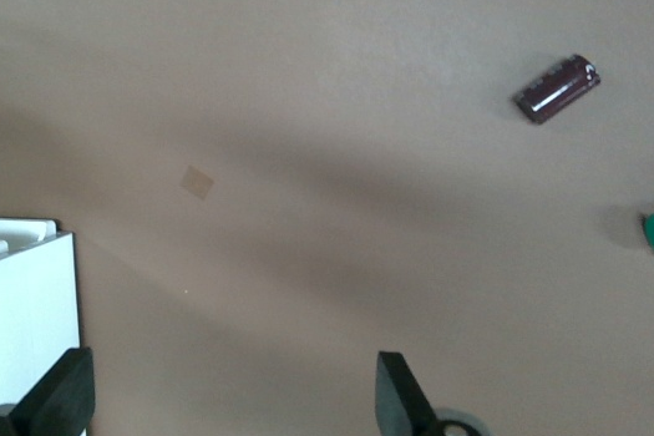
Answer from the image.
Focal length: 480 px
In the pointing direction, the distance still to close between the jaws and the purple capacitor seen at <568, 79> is 8.2 in.
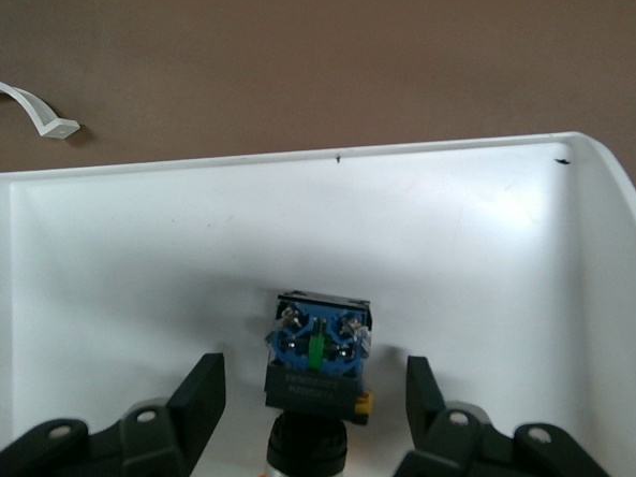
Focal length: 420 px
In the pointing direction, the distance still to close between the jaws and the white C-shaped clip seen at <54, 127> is 9.6 in.
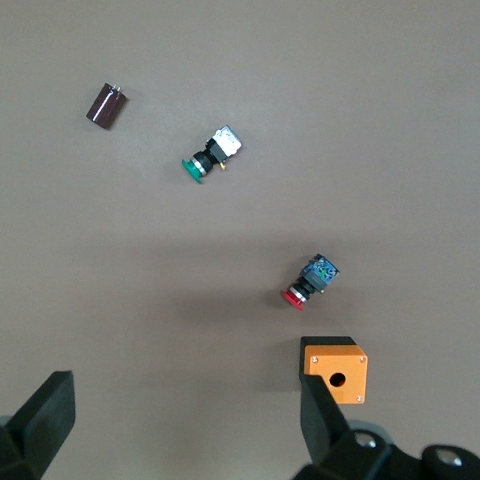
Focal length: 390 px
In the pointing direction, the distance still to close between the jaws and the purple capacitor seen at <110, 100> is 14.0 in.
